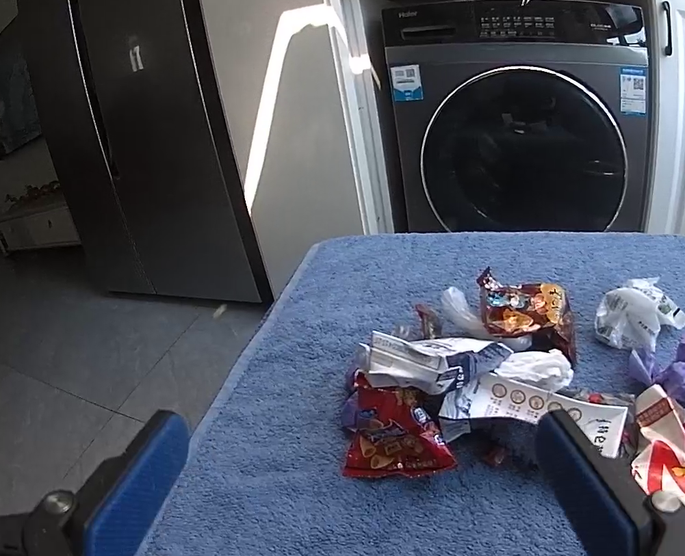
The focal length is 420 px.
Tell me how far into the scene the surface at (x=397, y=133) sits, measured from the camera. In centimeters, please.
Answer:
92.9 cm
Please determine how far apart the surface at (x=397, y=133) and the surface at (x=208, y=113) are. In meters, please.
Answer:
0.512 m
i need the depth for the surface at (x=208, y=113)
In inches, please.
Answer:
40.7 in
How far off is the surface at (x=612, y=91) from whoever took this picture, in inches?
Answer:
27.1 in
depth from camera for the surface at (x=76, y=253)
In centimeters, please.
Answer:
230.2 cm
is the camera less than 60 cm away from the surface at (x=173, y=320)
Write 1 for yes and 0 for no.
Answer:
0
